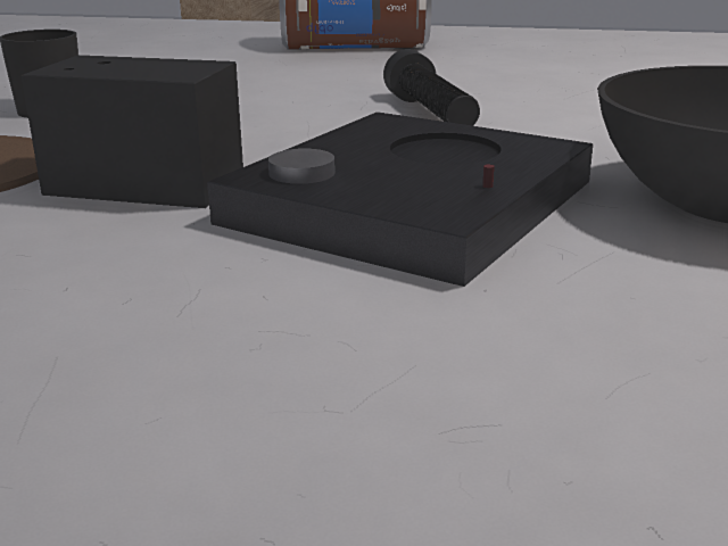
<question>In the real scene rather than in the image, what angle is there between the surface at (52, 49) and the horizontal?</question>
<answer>approximately 88°</answer>
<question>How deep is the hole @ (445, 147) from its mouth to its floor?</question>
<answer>approximately 3 mm</answer>
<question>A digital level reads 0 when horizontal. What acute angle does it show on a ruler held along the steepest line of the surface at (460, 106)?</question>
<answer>approximately 89°</answer>
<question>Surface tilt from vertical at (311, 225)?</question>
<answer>approximately 0°</answer>
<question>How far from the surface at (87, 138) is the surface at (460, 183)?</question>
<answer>approximately 166 mm</answer>
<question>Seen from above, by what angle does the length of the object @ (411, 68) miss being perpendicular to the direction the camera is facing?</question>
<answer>approximately 76°</answer>
